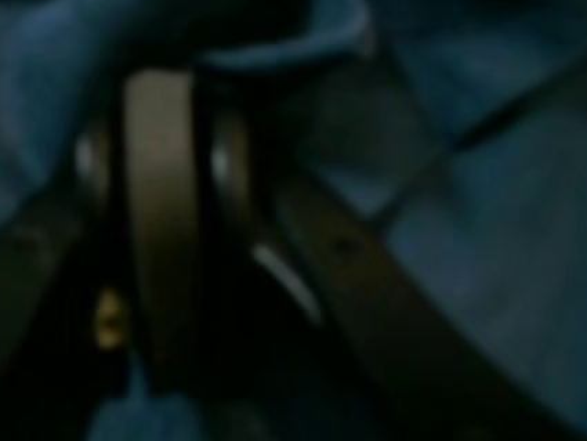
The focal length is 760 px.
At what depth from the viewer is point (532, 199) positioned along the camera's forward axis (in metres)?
0.11

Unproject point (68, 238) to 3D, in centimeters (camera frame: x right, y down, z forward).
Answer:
(-2.5, 0.2, 8.0)

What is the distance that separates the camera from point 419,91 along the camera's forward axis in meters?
0.11

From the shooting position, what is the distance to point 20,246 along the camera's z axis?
0.08m

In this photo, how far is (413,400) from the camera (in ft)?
0.21

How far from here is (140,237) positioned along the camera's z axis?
9.1 centimetres

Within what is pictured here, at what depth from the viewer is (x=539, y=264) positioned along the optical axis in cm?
11.4

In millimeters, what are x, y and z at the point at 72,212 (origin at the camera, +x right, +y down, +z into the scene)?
(-26, -1, 84)

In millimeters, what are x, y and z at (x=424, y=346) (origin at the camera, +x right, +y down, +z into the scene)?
(11, 11, 70)

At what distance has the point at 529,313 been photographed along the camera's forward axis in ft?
0.37

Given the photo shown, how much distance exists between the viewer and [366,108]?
0.369 ft

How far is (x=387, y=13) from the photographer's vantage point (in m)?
0.11
